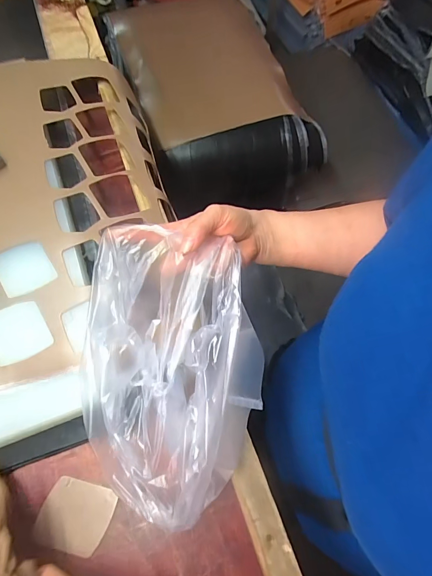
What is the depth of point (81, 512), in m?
0.355
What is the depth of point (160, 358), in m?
0.286
